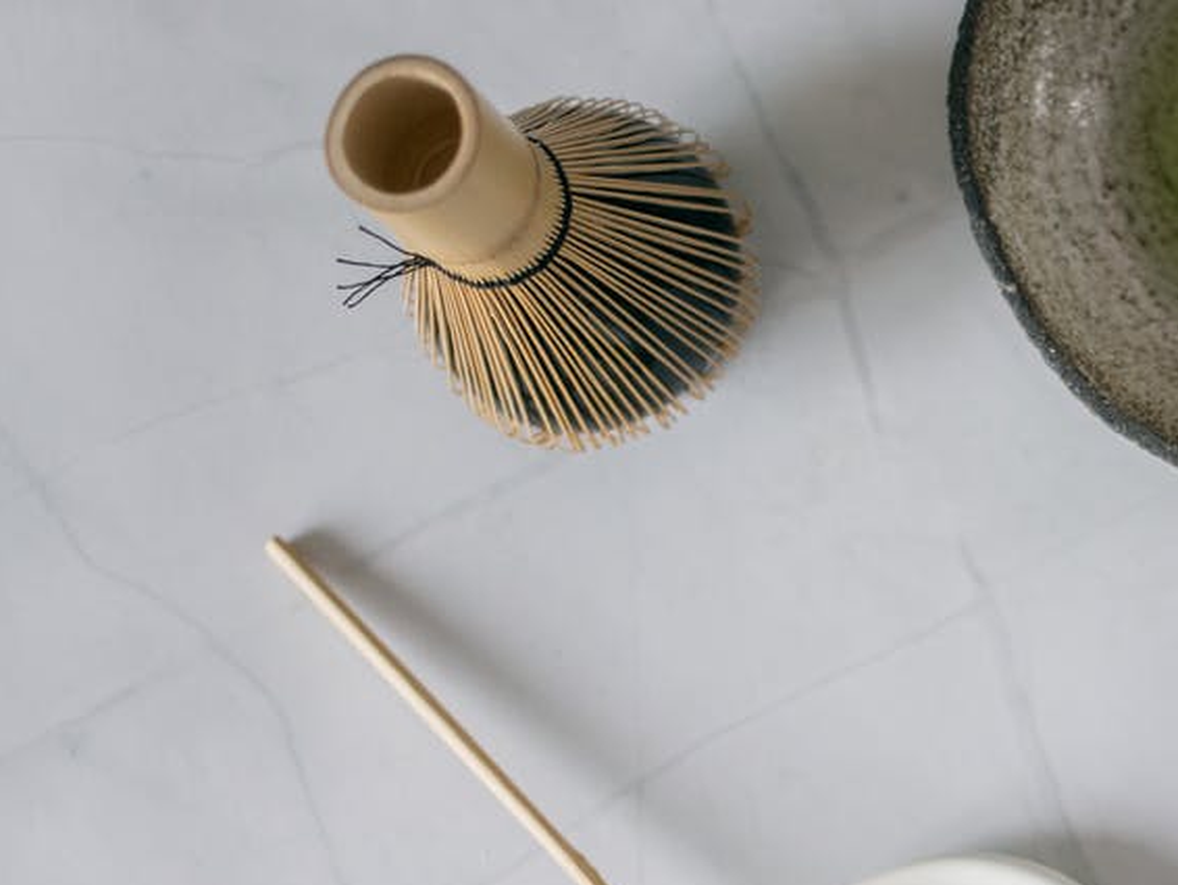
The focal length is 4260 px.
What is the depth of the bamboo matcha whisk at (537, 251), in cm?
81.2
